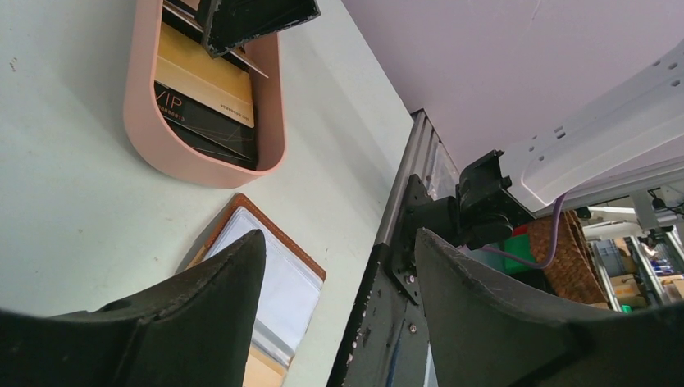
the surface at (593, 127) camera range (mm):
320
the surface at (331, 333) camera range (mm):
299
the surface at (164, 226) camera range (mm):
214
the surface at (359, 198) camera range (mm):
407
